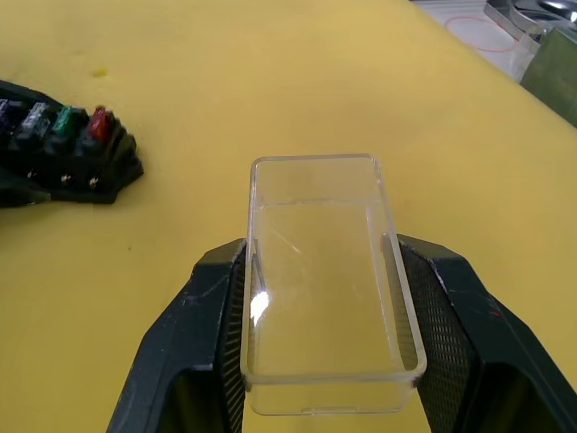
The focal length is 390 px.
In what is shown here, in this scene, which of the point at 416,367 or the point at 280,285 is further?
the point at 280,285

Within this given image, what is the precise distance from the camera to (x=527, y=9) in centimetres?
45.7

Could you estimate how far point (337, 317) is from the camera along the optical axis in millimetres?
88

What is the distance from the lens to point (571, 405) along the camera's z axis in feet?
0.181

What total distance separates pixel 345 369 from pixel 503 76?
0.336 metres

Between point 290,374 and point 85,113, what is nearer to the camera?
point 290,374

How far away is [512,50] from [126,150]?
39.2 cm

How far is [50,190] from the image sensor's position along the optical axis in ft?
0.673

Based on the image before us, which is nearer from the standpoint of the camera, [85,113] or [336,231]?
[336,231]

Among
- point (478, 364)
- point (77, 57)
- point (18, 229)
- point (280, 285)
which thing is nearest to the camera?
point (478, 364)

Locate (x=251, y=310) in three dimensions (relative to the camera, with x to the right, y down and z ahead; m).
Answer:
(-0.008, 0.021, 0.089)

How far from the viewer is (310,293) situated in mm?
95

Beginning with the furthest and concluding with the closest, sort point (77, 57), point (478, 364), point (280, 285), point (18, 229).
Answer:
1. point (77, 57)
2. point (18, 229)
3. point (280, 285)
4. point (478, 364)

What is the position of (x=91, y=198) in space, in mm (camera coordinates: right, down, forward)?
(-103, -9, 206)

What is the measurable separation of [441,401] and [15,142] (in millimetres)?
214

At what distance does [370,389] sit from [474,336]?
0.93 inches

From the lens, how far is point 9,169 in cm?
19.9

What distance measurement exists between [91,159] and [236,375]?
0.554ft

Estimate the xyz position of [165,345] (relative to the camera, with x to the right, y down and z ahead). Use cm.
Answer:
(-1.9, 2.0, 6.2)

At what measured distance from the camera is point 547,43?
0.989 feet

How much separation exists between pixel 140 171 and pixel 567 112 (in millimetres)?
303

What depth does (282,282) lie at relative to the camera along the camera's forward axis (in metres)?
0.097

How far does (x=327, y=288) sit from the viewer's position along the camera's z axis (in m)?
0.096
